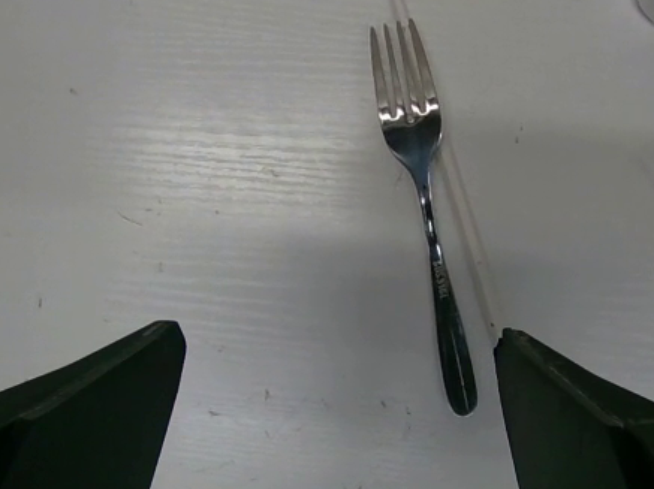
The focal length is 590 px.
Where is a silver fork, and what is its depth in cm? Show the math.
Location: (410, 118)
Edge pixels: (396, 25), (451, 405)
Span in pixels = √((451 − 396)² + (405 − 25)²) = 384 px
Real span ≈ 16.1 cm
Distance = focal length × real span / span in pixels = 590 × 16.1 / 384 = 24.7 cm
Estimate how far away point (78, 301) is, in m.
0.257
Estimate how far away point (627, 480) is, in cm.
7.7
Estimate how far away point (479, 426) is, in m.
0.261
